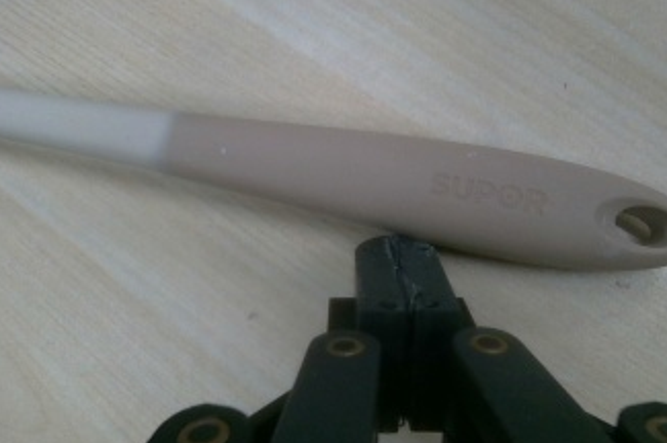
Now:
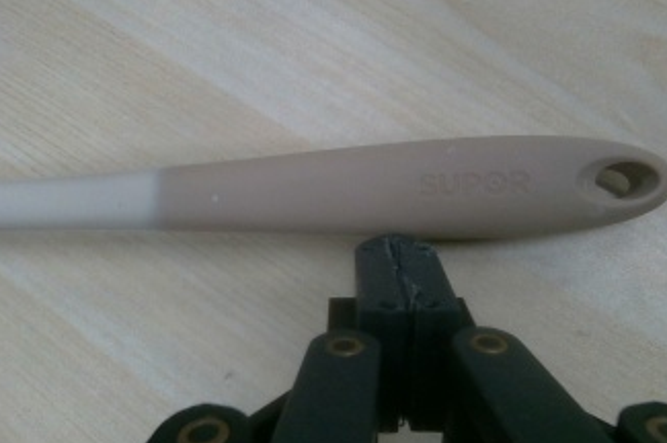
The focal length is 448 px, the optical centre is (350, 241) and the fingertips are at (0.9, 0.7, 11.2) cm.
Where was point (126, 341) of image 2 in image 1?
[149, 278]
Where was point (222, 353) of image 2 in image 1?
[246, 294]
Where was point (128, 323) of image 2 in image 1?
[151, 259]
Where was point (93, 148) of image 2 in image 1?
[117, 80]
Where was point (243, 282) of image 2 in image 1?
[270, 223]
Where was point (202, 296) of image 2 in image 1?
[227, 235]
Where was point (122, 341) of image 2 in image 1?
[144, 278]
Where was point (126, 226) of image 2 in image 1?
[132, 162]
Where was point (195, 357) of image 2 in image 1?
[219, 297]
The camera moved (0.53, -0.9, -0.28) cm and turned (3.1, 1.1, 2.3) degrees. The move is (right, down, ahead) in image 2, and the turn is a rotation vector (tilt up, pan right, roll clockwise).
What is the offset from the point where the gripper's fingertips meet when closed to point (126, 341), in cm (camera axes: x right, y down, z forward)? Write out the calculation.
In image 1: (149, 278)
Lens distortion: small
Corrected for the turn = (149, 278) rotated by (-3.1, -1.1, -2.3) degrees = (139, 311)
Shift in y = 311 - 341 = -30 px
Pixels from centre = 311 - 241 = 70 px
Depth = (focal length * move down - pixels from centre * move ahead) / shift = (448 * (-0.9) - 70 * (-0.28)) / (-30) = (-403.2 - (-19.6)) / (-30) = -383.6 / (-30) = 12.8 cm
Right of the camera = (x - centre x) * depth / focal length = (126 - 350) * 12.8 / 448 = -6.4 cm
Down from the camera = (y - centre y) * depth / focal length = (341 - 241) * 12.8 / 448 = 2.9 cm
Offset = (right, down, depth) - fingertips = (-6.4, 2.9, 12.8) - (0.9, 0.7, 11.2) = (-7.3, 2.2, 1.6) cm
If I closed now, would that point be between the fingertips? no
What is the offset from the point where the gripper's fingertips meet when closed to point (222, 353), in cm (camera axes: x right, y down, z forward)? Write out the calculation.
In image 1: (246, 294)
Lens distortion: small
Corrected for the turn = (246, 294) rotated by (-3.1, -1.1, -2.3) degrees = (239, 323)
Shift in y = 323 - 353 = -30 px
Pixels from centre = 323 - 241 = 82 px
Depth = (focal length * move down - pixels from centre * move ahead) / shift = (448 * (-0.9) - 82 * (-0.28)) / (-30) = (-403.2 - (-22.96)) / (-30) = -380.24 / (-30) = 12.7 cm
Right of the camera = (x - centre x) * depth / focal length = (222 - 350) * 12.7 / 448 = -3.6 cm
Down from the camera = (y - centre y) * depth / focal length = (353 - 241) * 12.7 / 448 = 3.2 cm
Offset = (right, down, depth) - fingertips = (-3.6, 3.2, 12.7) - (0.9, 0.7, 11.2) = (-4.5, 2.5, 1.5) cm
If I closed now, would that point be between the fingertips? no
